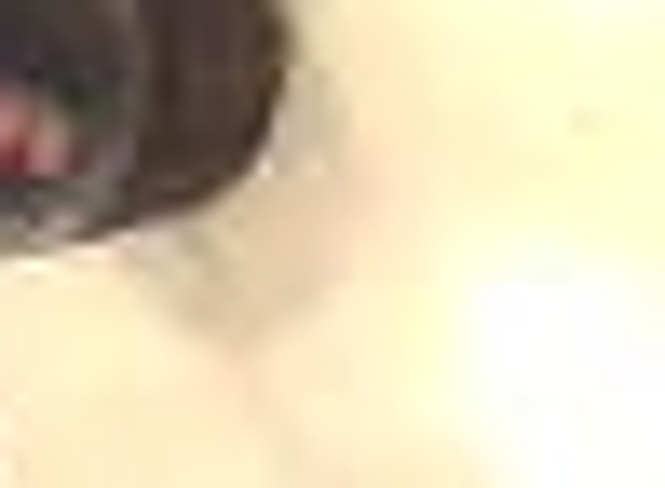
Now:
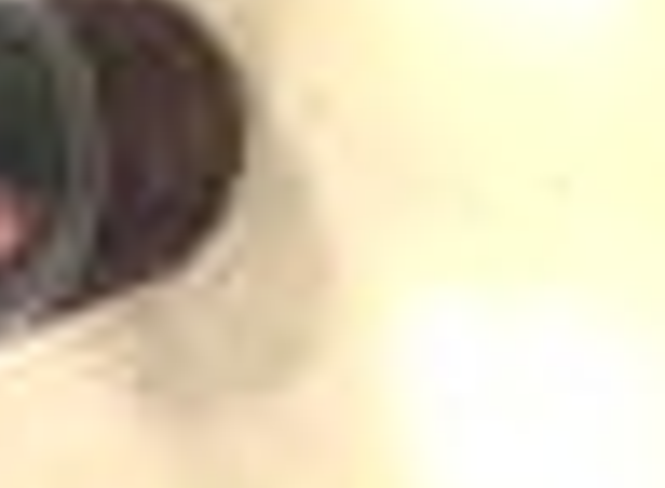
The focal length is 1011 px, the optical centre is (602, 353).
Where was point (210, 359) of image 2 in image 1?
[245, 284]
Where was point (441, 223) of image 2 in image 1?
[471, 162]
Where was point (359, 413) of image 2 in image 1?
[387, 345]
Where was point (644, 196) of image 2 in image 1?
out of view
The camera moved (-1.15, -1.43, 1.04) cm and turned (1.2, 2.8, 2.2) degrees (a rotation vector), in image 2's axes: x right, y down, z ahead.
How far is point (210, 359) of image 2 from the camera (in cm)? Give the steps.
Match in image 1: (245, 284)
Lens distortion: too large to triangulate
Depth by eye ≈ 37.8 cm
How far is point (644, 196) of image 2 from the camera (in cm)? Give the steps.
Match in image 1: out of view, so can't triangulate
Depth by eye ≈ 34.4 cm
